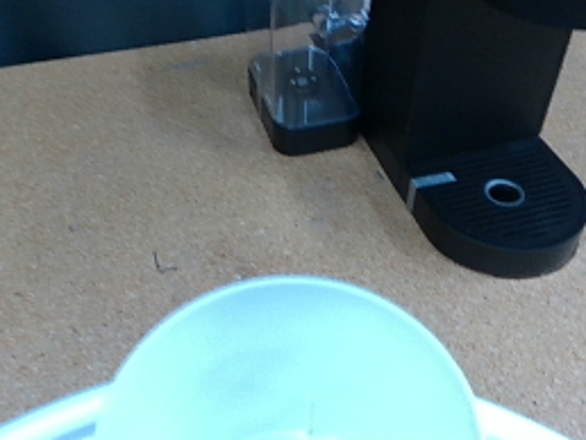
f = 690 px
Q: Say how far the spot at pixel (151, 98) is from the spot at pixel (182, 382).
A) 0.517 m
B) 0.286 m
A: A
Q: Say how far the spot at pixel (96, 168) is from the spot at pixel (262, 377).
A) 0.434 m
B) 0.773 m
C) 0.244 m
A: A
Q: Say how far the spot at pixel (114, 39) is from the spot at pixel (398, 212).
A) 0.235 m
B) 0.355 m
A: B
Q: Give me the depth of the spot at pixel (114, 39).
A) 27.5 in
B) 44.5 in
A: A
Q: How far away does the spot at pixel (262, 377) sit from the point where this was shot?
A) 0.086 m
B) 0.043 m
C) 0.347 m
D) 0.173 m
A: D
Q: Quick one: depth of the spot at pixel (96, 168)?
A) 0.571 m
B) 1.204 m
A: A
